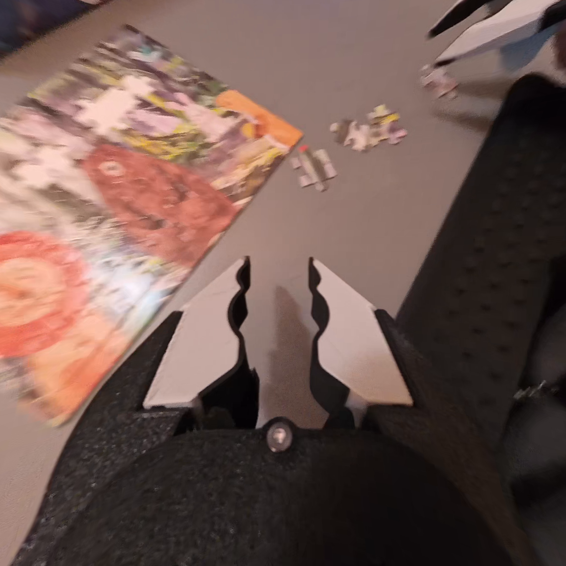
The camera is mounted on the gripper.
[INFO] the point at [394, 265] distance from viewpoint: 211 millimetres
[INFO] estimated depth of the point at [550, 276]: 200 millimetres
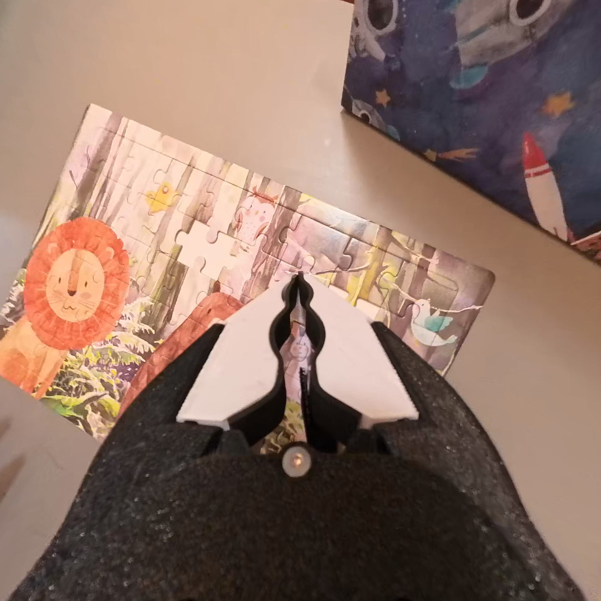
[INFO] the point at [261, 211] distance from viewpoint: 165 millimetres
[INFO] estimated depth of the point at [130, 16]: 185 millimetres
